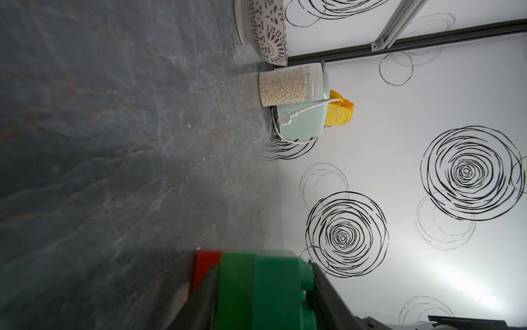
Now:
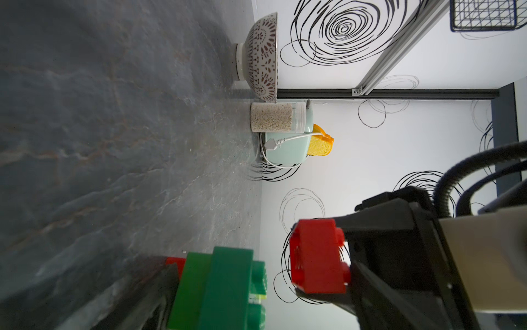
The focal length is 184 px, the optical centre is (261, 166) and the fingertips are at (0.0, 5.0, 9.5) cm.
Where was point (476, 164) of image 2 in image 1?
out of view
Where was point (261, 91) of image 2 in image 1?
[269, 51]
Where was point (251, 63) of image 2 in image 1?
[253, 16]
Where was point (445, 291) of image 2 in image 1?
out of view
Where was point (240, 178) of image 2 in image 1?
[255, 158]
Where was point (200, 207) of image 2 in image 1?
[212, 194]
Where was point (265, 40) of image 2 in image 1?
out of view
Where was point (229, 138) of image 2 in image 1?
[238, 113]
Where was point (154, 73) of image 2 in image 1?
[115, 12]
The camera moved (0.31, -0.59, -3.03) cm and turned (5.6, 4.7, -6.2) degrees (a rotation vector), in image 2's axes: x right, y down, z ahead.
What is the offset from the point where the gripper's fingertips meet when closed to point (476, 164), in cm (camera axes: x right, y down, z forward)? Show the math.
Same point in image 1: out of view, so can't triangulate
Estimated depth ≈ 13.2 cm
Right of the camera = (x − centre x) × depth ÷ focal length = (476 − 261) × 13.2 ÷ 184 = 15.4 cm
Down from the camera = (y − centre y) × depth ÷ focal length = (164 − 166) × 13.2 ÷ 184 = -0.1 cm
From the fingertips = (right, down, depth) − fingertips = (15.4, -0.1, 13.2) − (0.0, 5.0, 9.5) = (15.4, -5.1, 3.7) cm
Between the fingers? no
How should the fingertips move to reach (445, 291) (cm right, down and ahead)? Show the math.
Same point in image 1: out of view, so can't triangulate
Estimated depth ≈ 11.2 cm
Right of the camera ≈ 11.2 cm
Down from the camera ≈ 7.1 cm
From the fingertips = (right, down, depth) − fingertips = (11.2, 7.1, 11.2) − (0.0, 5.0, 9.5) = (11.2, 2.1, 1.7) cm
Between the fingers? no
